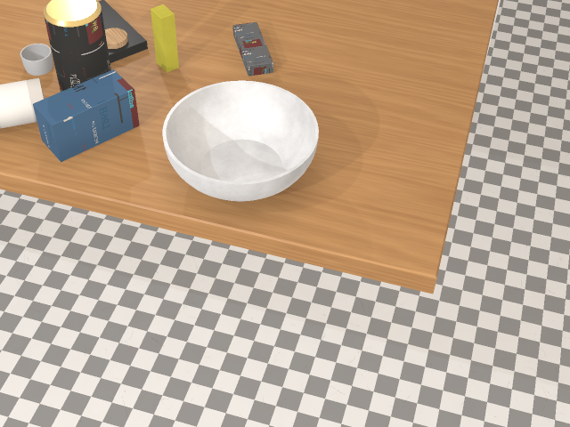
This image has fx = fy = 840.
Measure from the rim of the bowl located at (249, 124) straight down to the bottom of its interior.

2.3 in

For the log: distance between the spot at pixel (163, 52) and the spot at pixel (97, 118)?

6.0 in

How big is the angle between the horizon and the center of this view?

47°

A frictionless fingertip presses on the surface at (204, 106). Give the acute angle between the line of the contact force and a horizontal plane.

19°

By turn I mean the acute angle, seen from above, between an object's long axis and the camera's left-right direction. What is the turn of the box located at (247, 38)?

76°

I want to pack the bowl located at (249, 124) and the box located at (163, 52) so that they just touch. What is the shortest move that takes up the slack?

4.8 in

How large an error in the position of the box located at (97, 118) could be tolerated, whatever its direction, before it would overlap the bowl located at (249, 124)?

2.4 in

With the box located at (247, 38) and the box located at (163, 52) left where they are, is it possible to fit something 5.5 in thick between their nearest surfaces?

nope

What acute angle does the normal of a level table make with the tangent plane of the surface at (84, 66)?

0°

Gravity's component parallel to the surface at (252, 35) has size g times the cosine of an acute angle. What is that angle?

90°

